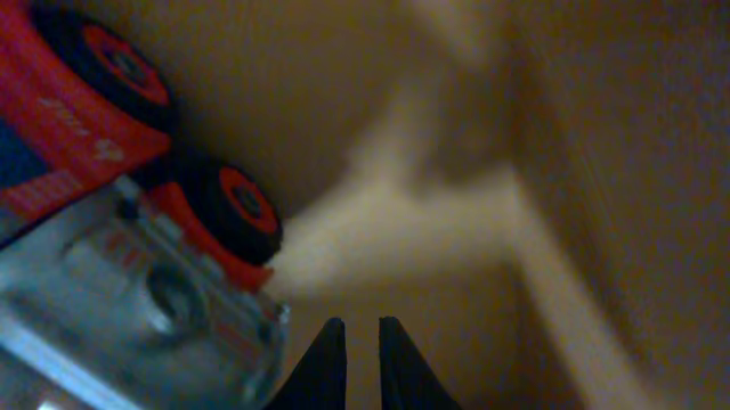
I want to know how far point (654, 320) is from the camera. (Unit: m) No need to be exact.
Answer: Point (654, 320) sits about 0.13 meters away.
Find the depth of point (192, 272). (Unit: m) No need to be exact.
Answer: 0.08 meters, roughly.
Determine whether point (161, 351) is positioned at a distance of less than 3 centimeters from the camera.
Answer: no
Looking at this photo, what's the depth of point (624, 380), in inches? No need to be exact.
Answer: Depth: 5 inches.
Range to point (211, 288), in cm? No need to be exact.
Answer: About 8 centimeters from the camera.
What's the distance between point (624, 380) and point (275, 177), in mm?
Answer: I get 150 millimeters.
